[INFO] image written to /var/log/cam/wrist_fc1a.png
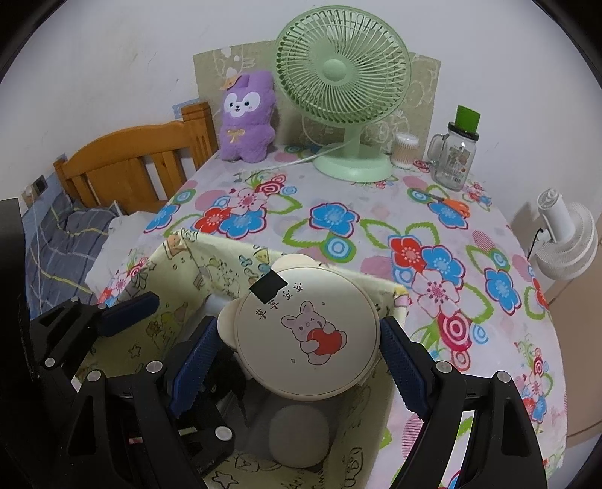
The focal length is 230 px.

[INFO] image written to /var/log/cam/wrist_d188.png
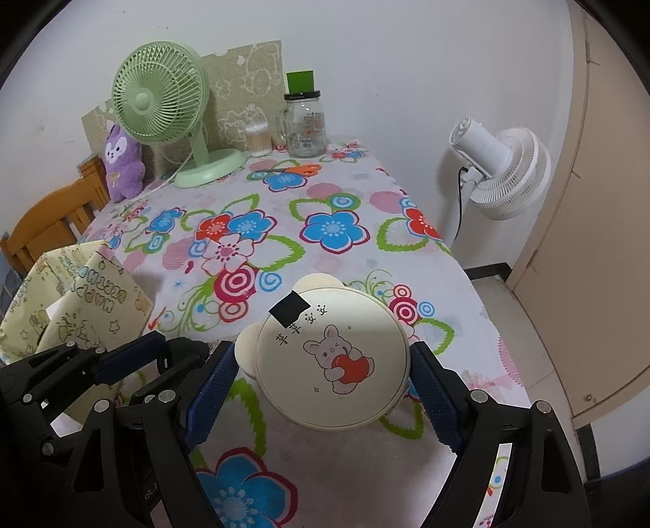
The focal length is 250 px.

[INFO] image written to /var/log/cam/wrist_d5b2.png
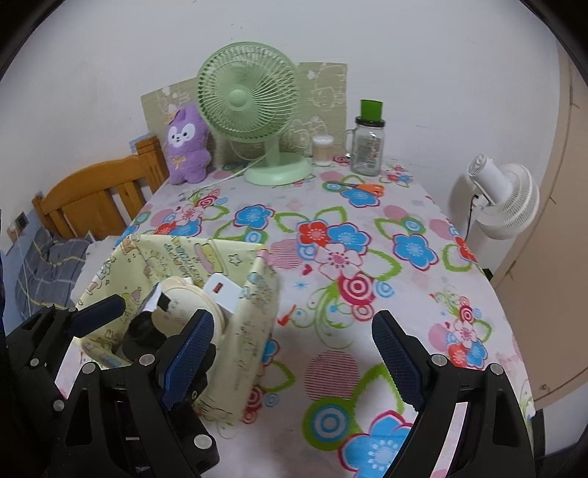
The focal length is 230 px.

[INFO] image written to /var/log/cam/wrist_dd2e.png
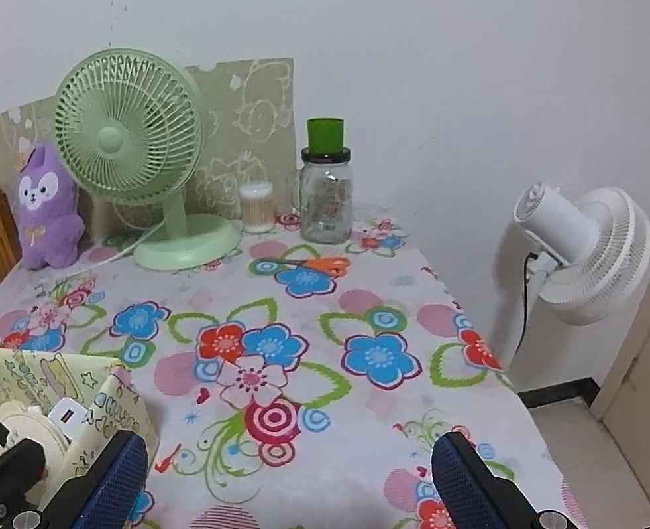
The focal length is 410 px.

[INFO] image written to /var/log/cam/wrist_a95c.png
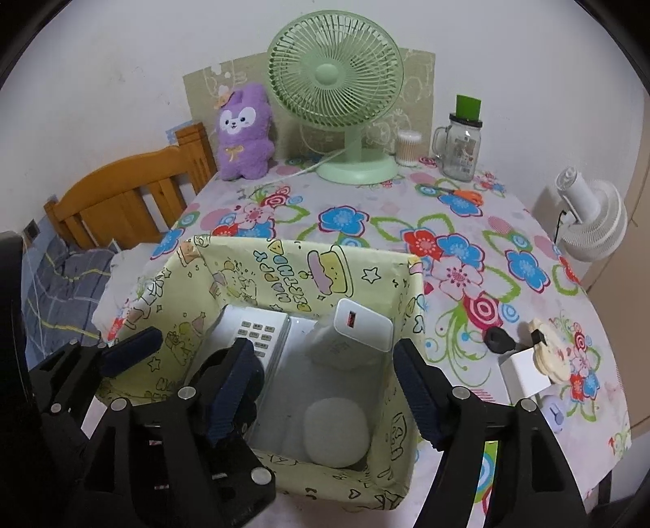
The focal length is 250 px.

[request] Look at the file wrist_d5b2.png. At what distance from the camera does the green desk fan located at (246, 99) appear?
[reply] About 13.0 inches.
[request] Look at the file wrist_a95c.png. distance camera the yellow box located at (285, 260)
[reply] 7.5 inches from the camera.
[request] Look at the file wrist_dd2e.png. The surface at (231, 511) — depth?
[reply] Close to 9.9 inches.
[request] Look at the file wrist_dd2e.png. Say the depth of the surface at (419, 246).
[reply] Roughly 32.6 inches.
